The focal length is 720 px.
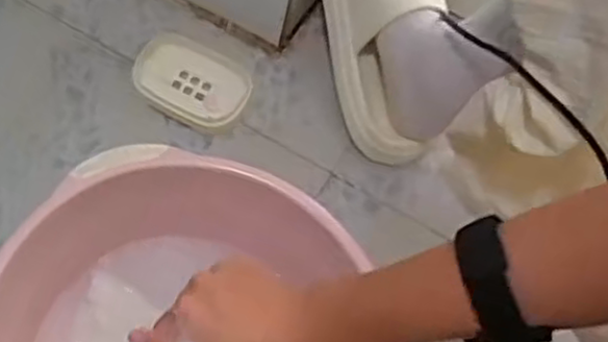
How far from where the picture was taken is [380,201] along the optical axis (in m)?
0.706

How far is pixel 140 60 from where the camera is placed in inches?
28.61

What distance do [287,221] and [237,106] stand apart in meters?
0.173

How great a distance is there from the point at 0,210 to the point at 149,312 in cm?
17.7

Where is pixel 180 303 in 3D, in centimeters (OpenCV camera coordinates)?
(-7.8, 8.3, 44.2)

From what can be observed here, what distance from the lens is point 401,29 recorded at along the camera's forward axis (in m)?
0.678

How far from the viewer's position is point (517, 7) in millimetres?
520

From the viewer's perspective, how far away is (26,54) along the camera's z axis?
73.1 cm

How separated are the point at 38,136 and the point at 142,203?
18.8 centimetres

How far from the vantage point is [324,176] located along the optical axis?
2.357 ft

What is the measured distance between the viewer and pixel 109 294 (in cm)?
60.2

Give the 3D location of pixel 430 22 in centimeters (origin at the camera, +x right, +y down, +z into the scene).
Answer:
(10.7, -12.9, 66.2)

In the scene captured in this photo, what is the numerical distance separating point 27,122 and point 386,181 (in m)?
0.360

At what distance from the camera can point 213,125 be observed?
2.341 feet

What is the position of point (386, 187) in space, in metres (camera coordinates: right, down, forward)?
(0.076, 0.016, 0.711)

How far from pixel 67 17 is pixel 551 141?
0.510 meters

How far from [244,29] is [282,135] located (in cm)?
13.0

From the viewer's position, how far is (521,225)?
0.372m
